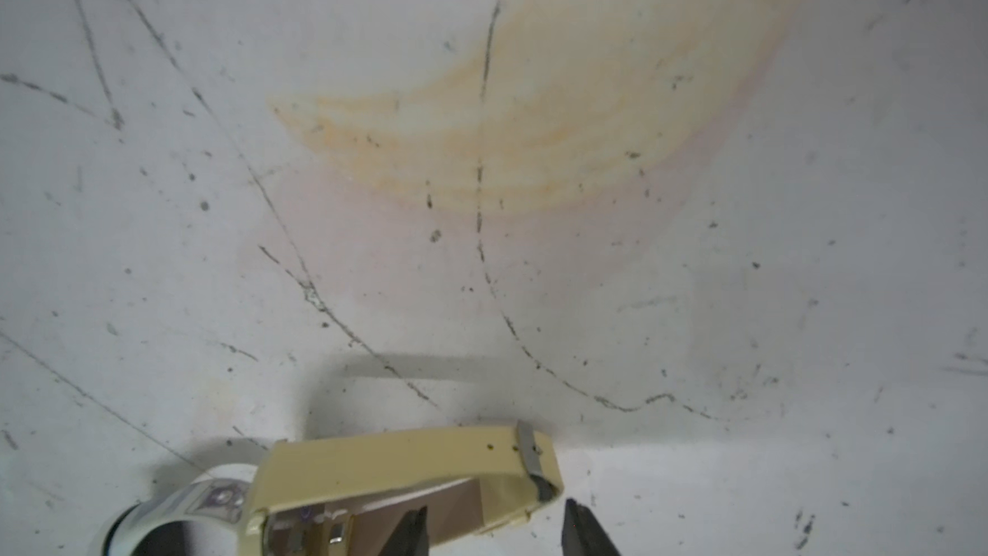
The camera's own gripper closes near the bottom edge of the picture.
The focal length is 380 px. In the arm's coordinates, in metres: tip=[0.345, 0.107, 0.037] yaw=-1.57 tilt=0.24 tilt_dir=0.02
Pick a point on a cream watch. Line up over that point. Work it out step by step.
Cream watch: at (402, 469)
Spot straight below the gripper: (494, 505)
Gap right in the picture ≈ -0.023 m
Gap up in the picture ≈ 0.015 m
Picture right, in the arm's axes = (cos(yaw), sin(yaw)) = (cos(-1.57), sin(-1.57)) = (0.001, -1.000)
Picture up, in the arm's axes = (-sin(yaw), cos(yaw)) = (1.000, 0.001)
Move = gap right × picture right + gap up × picture up = -0.023 × (0.001, -1.000) + 0.015 × (1.000, 0.001) = (0.015, 0.023) m
New position = tip + move = (0.345, 0.107) + (0.015, 0.023) = (0.360, 0.130) m
Distance to move = √(0.015² + 0.023²) = 0.027 m
Lined up already (within 0.02 m)? 0.027 ≥ 0.02, so no
